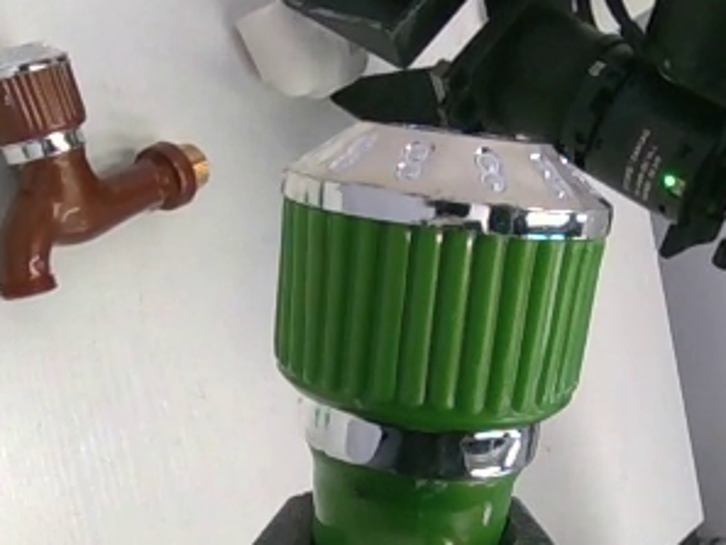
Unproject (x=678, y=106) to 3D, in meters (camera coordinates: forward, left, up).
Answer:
(0.392, -0.128, 0.067)

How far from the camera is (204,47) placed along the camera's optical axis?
46.4 cm

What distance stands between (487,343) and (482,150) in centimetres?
2.3

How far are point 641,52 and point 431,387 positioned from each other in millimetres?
333

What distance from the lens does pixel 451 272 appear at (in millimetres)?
98

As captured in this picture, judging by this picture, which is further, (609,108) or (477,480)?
(609,108)

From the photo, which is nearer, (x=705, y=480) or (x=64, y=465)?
(x=64, y=465)

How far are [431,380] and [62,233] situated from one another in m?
0.287

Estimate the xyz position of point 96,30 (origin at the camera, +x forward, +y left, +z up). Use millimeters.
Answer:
(416, 109, 98)

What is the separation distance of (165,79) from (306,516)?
0.343 m

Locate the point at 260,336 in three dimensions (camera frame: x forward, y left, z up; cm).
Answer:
(45.5, 4.8, -3.1)

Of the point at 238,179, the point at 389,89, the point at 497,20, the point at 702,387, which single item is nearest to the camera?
the point at 497,20

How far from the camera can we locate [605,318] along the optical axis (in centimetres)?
77.0

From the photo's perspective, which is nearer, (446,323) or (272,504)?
(446,323)

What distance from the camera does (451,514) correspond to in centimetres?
10.7

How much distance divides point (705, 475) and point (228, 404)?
0.649 meters

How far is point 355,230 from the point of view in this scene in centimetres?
9.9

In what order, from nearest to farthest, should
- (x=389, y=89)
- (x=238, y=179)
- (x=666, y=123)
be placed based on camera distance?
(x=666, y=123) → (x=238, y=179) → (x=389, y=89)

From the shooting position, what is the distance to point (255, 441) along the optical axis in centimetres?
43.8

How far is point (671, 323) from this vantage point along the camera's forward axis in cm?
92.8

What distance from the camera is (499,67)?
16.96 inches

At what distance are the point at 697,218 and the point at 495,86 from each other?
0.106 meters

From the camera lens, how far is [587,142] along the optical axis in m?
0.410
